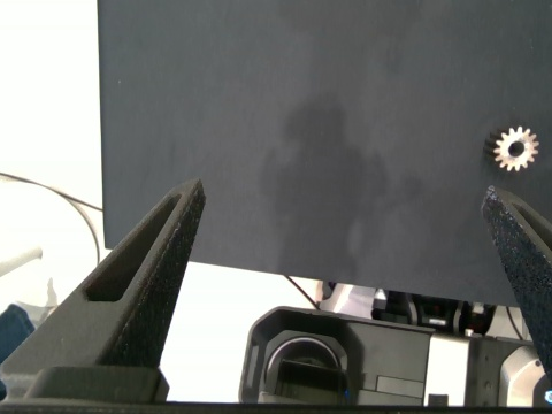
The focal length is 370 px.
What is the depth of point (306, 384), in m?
0.339
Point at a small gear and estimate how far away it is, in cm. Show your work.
Pixel: (511, 145)
Opposite edges: (488, 154), (537, 145)
Apparent size = sqrt((537 - 488)^2 + (154 - 145)^2) = 50 px
Real size ≈ 4.5 cm
Distance = focal length * real size / apparent size = 370 * 4.5 / 50 = 33.3 cm
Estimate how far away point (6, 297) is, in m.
1.301
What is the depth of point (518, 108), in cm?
36.4
